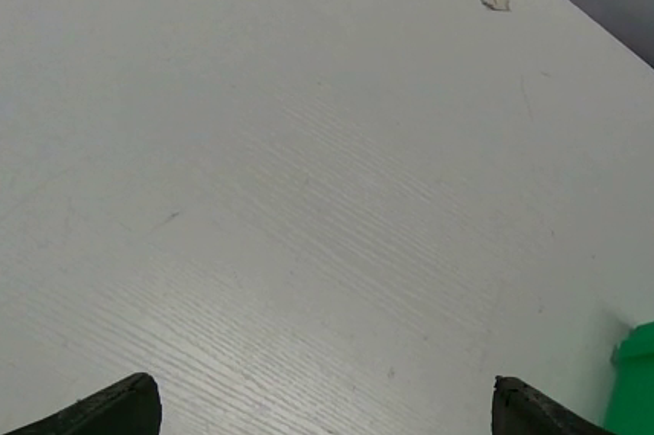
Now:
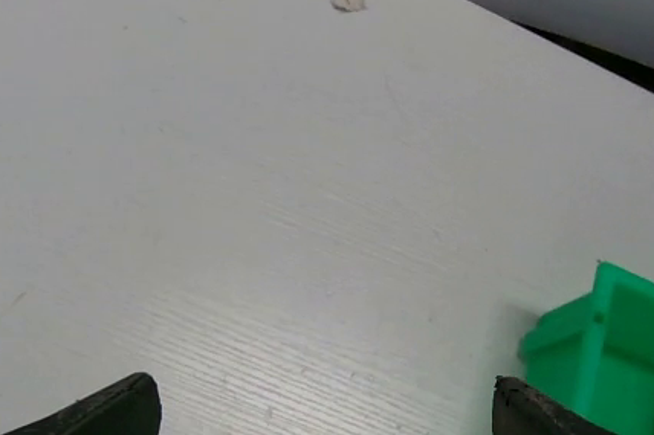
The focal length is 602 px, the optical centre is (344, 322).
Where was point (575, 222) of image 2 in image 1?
out of view
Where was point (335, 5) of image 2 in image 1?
[483, 1]
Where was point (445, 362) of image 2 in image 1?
[548, 355]
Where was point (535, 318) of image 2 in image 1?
[628, 328]
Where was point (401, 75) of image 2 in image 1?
[533, 79]
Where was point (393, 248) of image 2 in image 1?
[513, 239]
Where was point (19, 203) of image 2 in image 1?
[178, 125]
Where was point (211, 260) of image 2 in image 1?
[351, 217]
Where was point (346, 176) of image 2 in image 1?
[478, 163]
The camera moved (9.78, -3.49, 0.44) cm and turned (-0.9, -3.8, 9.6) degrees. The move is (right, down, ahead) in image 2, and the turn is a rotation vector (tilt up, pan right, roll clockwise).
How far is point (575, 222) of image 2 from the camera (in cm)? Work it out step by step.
Match in image 1: out of view, so can't triangulate
Estimated depth ≈ 43.3 cm
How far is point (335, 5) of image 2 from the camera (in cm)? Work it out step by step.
Match in image 1: (483, 1)
Lens distortion: small
Corrected for the turn = (483, 1) rotated by (0.9, 3.8, -9.6) degrees = (469, -39)
Shift in x = 469 - 335 = 134 px
Pixels from centre = 469 - 344 = 125 px
Depth = (focal length × move right - pixels from centre × move ahead) / shift = (602 × 9.78 - 125 × 0.44) / 134 = (5887.56 - 55) / 134 = 5832.56 / 134 = 43.5 cm
